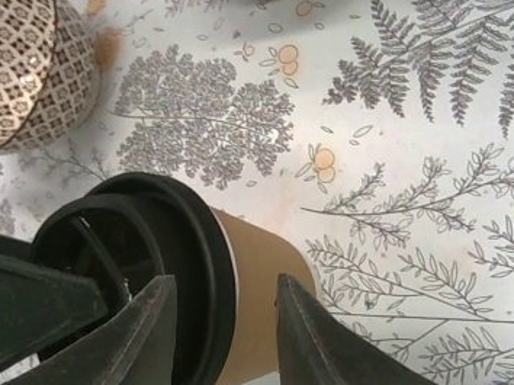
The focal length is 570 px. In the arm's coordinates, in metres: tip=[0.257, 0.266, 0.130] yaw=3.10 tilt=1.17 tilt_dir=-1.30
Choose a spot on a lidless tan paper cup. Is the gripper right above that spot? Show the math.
Lidless tan paper cup: at (263, 254)
Spot straight below the gripper: (389, 306)
Offset right in the image ~ -0.024 m
Offset up in the image ~ 0.017 m
Image right, in the arm's axes = (cos(yaw), sin(yaw)) = (cos(3.10), sin(3.10)) = (-0.999, 0.042)
Image up, in the arm's axes = (-sin(yaw), cos(yaw)) = (-0.042, -0.999)
Move = offset right * image right + offset up * image up = -0.024 * (-0.999, 0.042) + 0.017 * (-0.042, -0.999) = (0.023, -0.018) m
Goal = tip + move = (0.257, 0.266) + (0.023, -0.018) = (0.280, 0.248) m
Length of the move = sqrt(0.023**2 + (-0.018)**2) = 0.029 m
Lined up (within 0.02 m)? 0.029 >= 0.02, so no
